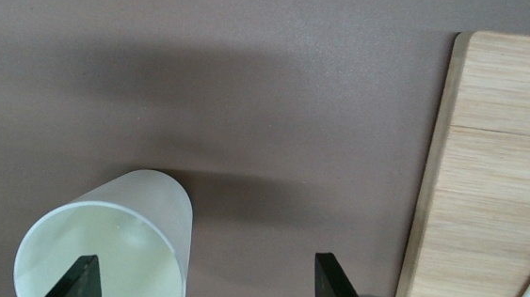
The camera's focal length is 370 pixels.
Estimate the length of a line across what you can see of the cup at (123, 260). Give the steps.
True size ≈ 7.3 cm
Edges: (15, 260), (187, 260)
Size in pixels = 187 - 15 = 172 px
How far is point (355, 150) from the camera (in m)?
0.219
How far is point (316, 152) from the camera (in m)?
0.221
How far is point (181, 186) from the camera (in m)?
0.227
